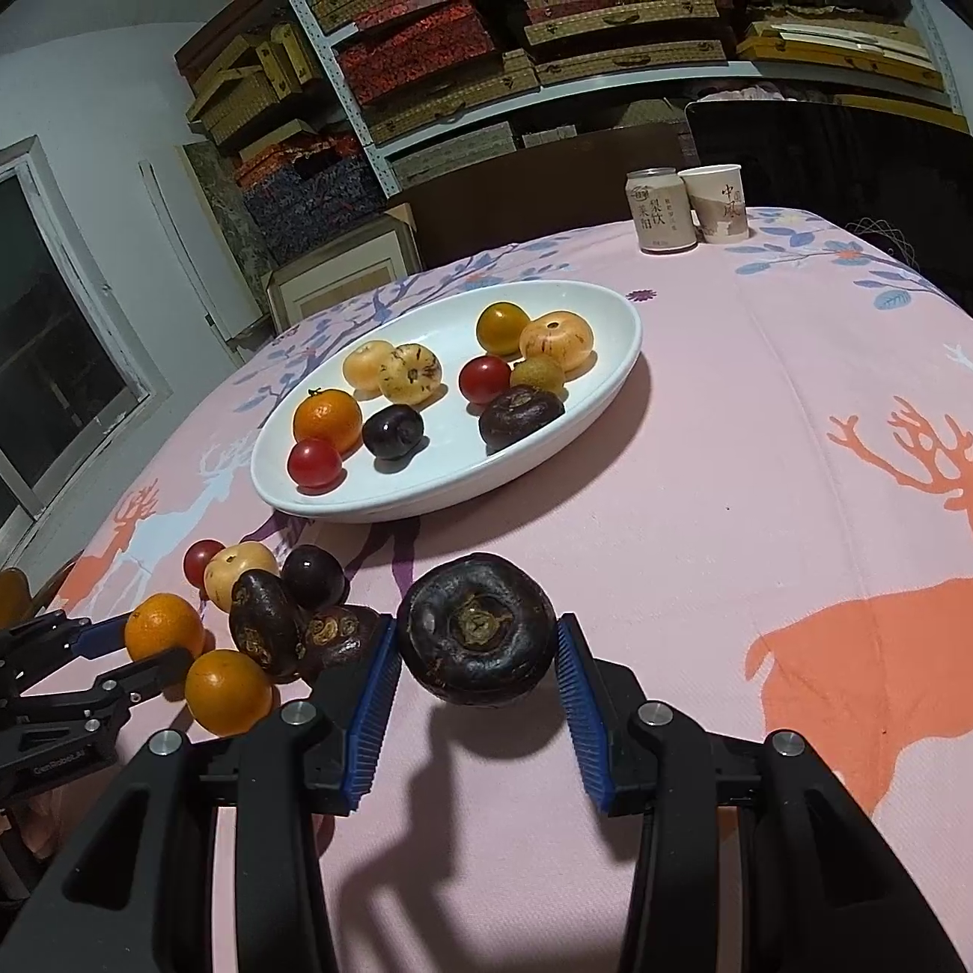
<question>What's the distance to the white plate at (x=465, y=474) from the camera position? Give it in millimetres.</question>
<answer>About 178 millimetres.</answer>
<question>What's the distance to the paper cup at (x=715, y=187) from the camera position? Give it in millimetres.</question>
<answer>About 336 millimetres.</answer>
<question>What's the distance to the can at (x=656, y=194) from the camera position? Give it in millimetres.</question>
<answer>About 357 millimetres.</answer>
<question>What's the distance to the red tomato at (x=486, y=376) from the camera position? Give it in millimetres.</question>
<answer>About 249 millimetres.</answer>
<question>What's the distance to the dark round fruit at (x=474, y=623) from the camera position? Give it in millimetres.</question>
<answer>About 116 millimetres.</answer>
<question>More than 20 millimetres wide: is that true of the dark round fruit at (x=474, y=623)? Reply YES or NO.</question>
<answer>YES.</answer>
